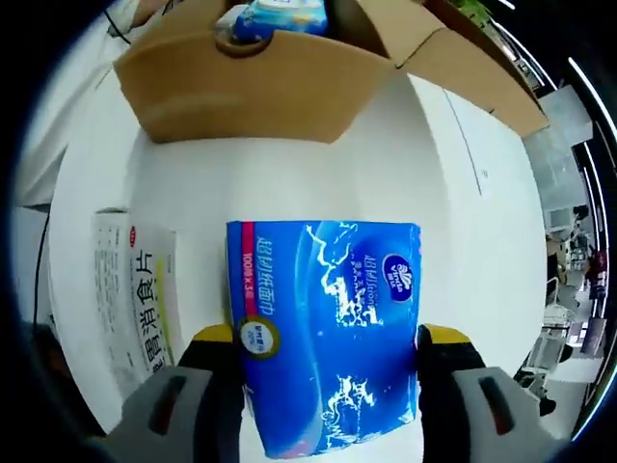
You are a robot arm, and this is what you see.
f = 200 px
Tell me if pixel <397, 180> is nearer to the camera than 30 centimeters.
Yes.
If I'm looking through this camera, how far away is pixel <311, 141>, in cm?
Relative to the camera, pixel <311, 141> sits at a depth of 14.7 centimeters.
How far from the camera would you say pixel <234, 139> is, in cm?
Seen from the camera, pixel <234, 139> lies at a depth of 13.2 centimeters.
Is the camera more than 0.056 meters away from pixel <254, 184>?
Yes.
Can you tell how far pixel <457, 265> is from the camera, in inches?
The distance between the lens and pixel <457, 265> is 7.3 inches.
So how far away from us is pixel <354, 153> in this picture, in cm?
Pixel <354, 153> has a depth from the camera of 16.1 centimeters.
